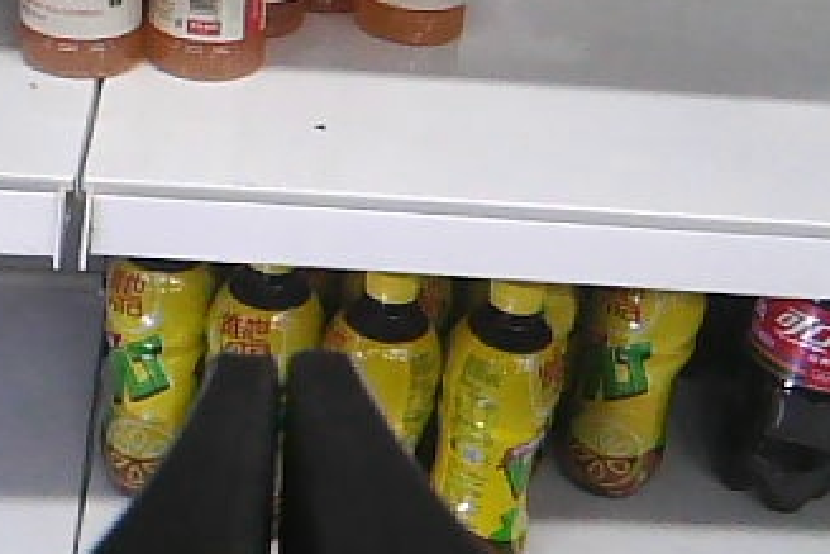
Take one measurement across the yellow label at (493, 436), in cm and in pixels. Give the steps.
Real span ~ 5.4 cm
Endpoints: (441, 424), (537, 447)
Span in pixels = sqrt((537 - 441)**2 + (447 - 424)**2) = 99 px
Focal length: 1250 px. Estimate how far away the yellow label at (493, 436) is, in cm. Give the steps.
Distance from the camera = focal length * real span / span in pixels = 1250 * 5.4 / 99 = 68.2 cm
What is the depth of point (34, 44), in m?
0.642
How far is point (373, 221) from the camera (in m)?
0.557
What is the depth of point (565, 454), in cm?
82.9
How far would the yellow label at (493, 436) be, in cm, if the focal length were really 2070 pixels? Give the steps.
Distance from the camera = focal length * real span / span in pixels = 2070 * 5.4 / 99 = 112.9 cm
